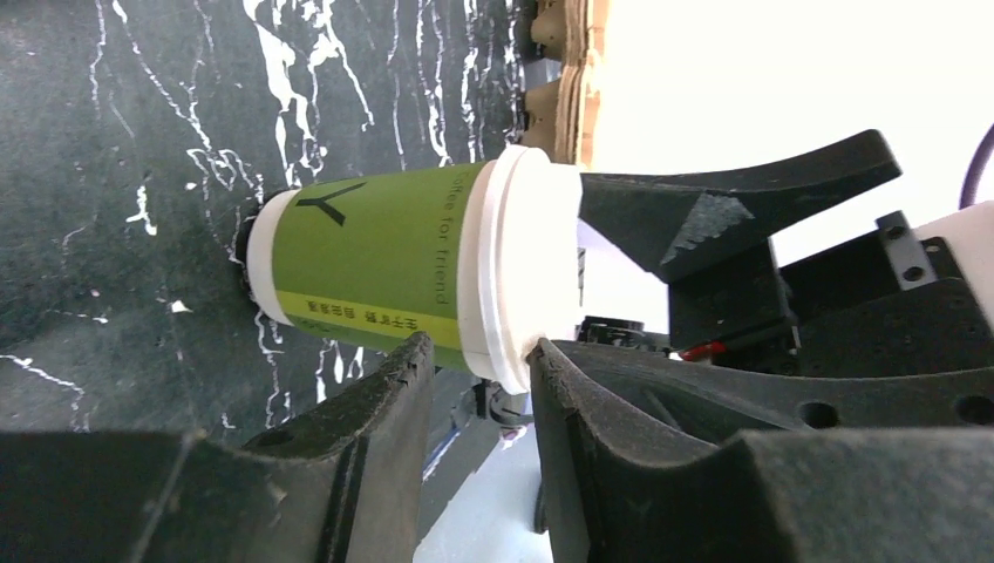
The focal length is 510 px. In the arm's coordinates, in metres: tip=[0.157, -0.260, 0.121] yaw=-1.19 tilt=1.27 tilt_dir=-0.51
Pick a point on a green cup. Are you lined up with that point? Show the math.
Green cup: pixel (433, 251)
Spot straight below the gripper: (206, 307)
Error right in the picture ≈ 0.012 m
Error up in the picture ≈ 0.025 m
Picture right, in the arm's axes = (cos(yaw), sin(yaw)) = (cos(-1.19), sin(-1.19)) = (0.372, -0.928)
Picture up, in the arm's axes = (-sin(yaw), cos(yaw)) = (0.928, 0.372)
Move = error right · picture right + error up · picture up = 0.012 · (0.372, -0.928) + 0.025 · (0.928, 0.372) = (0.028, -0.002) m
Target = tip + move = (0.157, -0.260) + (0.028, -0.002) = (0.185, -0.262) m
Length of the move = √(0.028² + (-0.002)²) = 0.028 m
Lined up (within 0.02 m)? 0.028 ≥ 0.02, so no
